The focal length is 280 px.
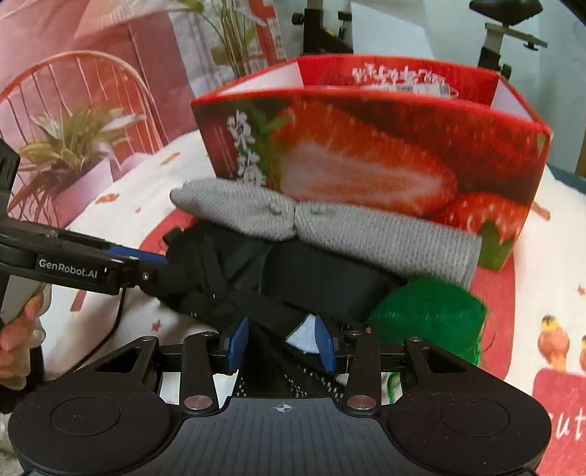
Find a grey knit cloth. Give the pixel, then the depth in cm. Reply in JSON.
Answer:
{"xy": [331, 223], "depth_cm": 21.4}

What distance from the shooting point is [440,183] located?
0.171m

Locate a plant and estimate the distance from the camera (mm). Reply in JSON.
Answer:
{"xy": [78, 159], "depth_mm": 385}

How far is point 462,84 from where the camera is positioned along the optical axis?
0.268 meters

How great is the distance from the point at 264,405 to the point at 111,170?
56.5 cm

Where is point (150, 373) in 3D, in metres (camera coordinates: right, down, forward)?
(-0.044, 0.042, 0.070)

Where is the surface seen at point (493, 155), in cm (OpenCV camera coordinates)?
(12.5, -5.4, 13.4)

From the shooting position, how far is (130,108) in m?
0.449

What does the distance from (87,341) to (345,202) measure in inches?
11.11

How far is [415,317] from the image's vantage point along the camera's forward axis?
0.428 feet

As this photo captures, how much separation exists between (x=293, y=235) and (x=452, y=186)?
13.5 cm

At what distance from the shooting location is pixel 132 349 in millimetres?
78

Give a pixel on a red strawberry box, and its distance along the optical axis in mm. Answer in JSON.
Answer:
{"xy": [367, 153], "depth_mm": 188}

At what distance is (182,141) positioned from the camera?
1.805ft

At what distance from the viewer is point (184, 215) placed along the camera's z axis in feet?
1.069

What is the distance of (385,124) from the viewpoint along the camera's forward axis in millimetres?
165

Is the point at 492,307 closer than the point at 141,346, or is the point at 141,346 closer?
the point at 141,346

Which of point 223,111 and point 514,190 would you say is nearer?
point 514,190

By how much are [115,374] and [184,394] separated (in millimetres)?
23

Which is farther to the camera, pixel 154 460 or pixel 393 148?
pixel 393 148
